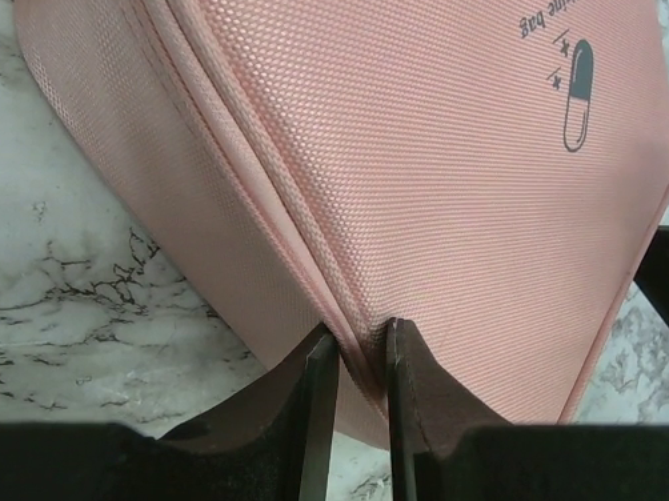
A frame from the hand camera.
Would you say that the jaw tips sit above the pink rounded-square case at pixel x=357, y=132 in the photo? no
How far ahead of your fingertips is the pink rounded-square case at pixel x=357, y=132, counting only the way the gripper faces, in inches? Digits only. 0.8
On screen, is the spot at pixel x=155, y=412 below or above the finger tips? below
